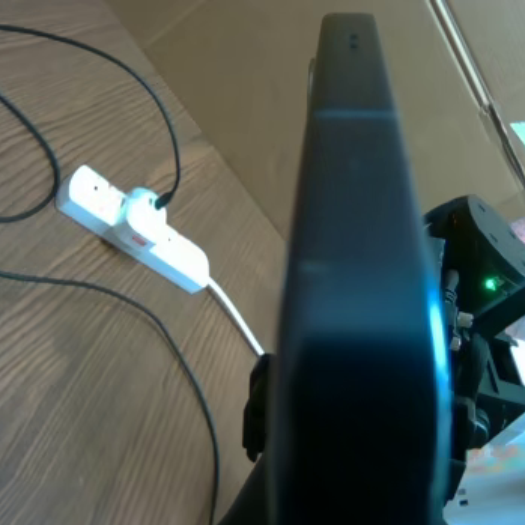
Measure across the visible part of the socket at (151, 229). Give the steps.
Physical size ≈ 19.7 cm
Edges: (69, 178), (208, 265)
Apparent size = sqrt((208 - 69)^2 + (265 - 178)^2) = 164 px
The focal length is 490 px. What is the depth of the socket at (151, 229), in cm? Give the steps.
Depth = focal length * physical size / apparent size = 490 * 19.7 / 164 = 58.9 cm
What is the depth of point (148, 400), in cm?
49.8
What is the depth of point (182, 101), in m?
0.85
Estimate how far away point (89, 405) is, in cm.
43.9
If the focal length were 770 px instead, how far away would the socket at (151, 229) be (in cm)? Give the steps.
Depth = focal length * physical size / apparent size = 770 * 19.7 / 164 = 92.5 cm
